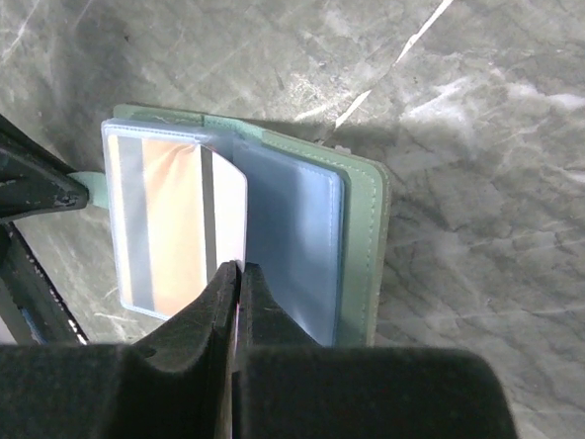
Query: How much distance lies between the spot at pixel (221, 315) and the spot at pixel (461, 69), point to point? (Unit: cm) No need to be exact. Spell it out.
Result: ten centimetres
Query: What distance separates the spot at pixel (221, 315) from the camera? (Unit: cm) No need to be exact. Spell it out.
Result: nine centimetres
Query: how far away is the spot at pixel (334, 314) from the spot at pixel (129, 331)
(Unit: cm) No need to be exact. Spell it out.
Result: eighteen centimetres
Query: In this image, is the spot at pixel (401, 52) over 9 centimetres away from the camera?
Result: yes
